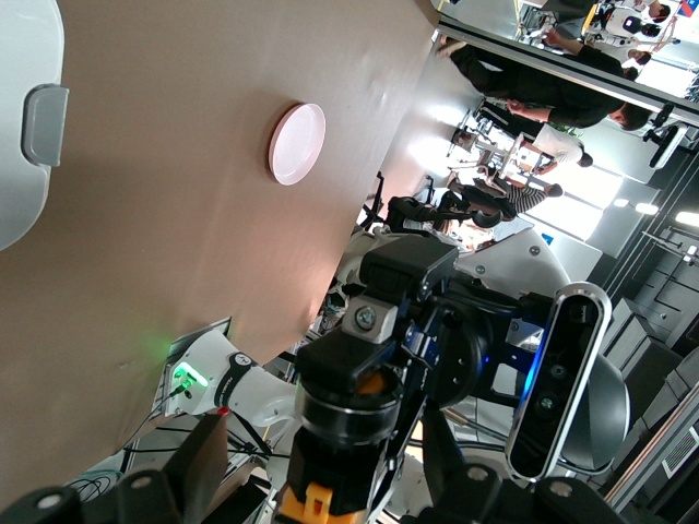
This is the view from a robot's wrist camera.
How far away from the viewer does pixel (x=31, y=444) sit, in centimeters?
Close to 69.3 cm.
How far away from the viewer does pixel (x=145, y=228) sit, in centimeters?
Close to 68.3 cm.
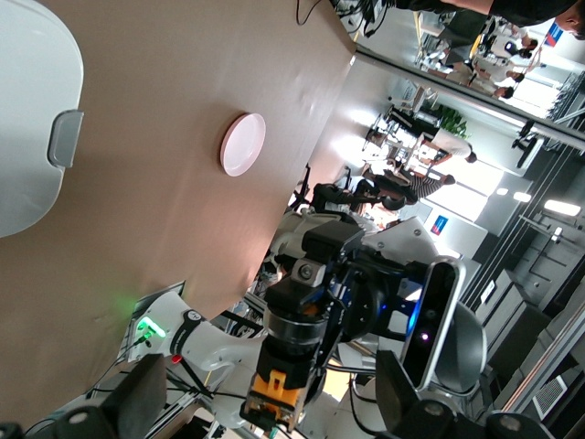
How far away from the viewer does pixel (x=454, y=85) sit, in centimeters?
Close to 127.9 cm.
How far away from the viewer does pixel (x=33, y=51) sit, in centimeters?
Close to 32.4 cm.
